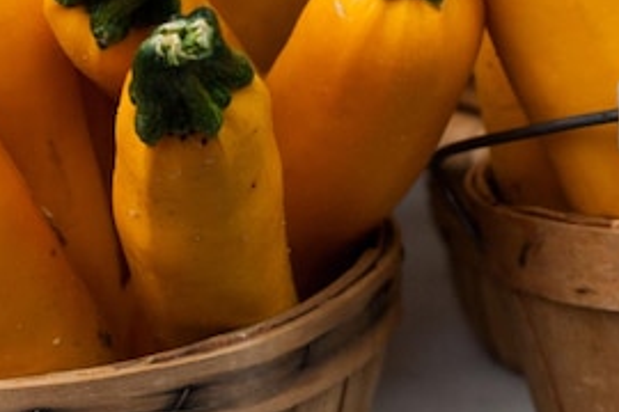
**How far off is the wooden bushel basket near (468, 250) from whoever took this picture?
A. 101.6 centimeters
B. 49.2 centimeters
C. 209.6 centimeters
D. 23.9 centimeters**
A.

